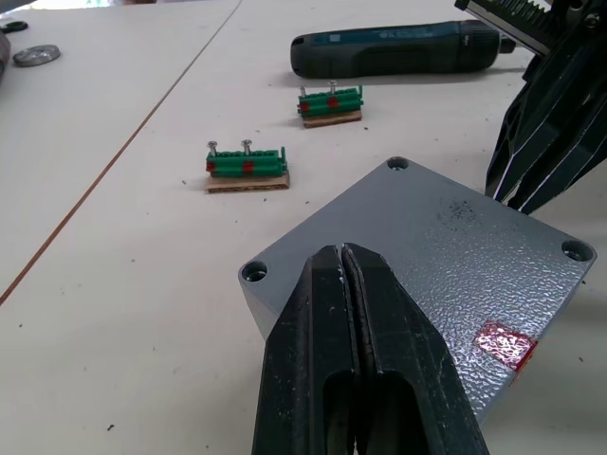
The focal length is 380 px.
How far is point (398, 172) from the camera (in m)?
0.14
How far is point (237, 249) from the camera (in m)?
0.20
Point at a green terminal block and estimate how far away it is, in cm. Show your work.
Position in the image: (248, 163)
Opposite edges: (207, 158), (285, 158)
Apparent size = 285 − 207 = 78 px
Real size ≈ 4.7 cm
Depth = focal length × real size ÷ apparent size = 380 × 4.7 ÷ 78 = 22.9 cm
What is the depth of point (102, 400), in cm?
14.5
